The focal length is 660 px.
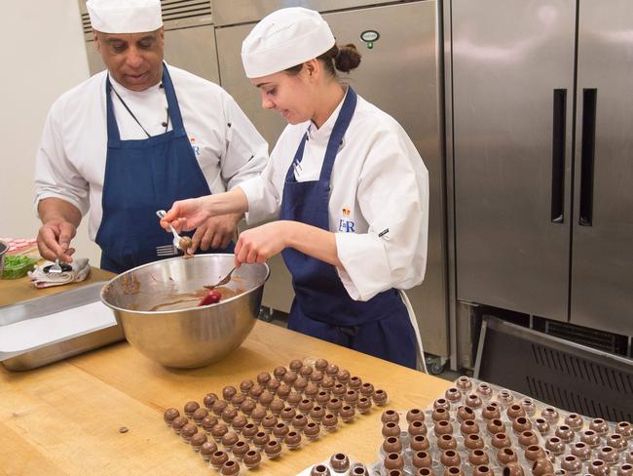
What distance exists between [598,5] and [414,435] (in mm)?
1929

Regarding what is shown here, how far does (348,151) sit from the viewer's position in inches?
65.4

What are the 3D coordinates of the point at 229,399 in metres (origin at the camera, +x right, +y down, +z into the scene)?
(-0.18, 0.33, 1.36)

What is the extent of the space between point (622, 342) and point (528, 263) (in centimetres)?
51

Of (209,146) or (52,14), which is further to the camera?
(52,14)

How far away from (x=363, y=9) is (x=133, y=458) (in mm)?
2350

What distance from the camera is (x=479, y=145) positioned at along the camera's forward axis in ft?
9.27

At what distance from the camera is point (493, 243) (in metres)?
2.91

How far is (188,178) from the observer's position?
2273 millimetres

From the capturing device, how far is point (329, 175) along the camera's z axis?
5.54ft

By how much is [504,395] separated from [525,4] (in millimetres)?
1834

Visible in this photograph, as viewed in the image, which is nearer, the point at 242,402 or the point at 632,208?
the point at 242,402

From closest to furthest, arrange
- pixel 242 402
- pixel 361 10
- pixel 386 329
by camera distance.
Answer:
pixel 242 402 < pixel 386 329 < pixel 361 10

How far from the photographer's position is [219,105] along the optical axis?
239cm

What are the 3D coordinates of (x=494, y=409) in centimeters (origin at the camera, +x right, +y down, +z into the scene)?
(32, 31, 119)

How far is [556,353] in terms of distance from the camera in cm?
208

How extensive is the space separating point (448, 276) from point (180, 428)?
205 centimetres

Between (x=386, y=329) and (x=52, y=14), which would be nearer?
(x=386, y=329)

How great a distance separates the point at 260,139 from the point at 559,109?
1160mm

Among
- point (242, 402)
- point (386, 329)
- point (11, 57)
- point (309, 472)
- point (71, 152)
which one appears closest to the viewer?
point (309, 472)

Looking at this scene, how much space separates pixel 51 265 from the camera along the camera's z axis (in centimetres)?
221

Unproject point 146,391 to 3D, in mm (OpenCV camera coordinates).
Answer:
(-377, 340, 1464)

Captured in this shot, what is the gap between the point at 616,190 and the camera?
2521 millimetres
